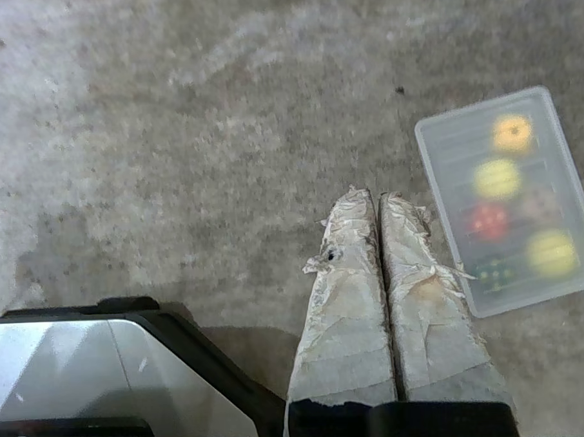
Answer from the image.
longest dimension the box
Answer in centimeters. Approximately 27.7 cm
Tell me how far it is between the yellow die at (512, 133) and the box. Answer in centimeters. Approximately 11.6 cm
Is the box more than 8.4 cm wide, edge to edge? Yes
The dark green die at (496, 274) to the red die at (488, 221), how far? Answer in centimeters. Approximately 7.3 cm
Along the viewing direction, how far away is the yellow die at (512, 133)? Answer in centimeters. Approximately 56.6 cm
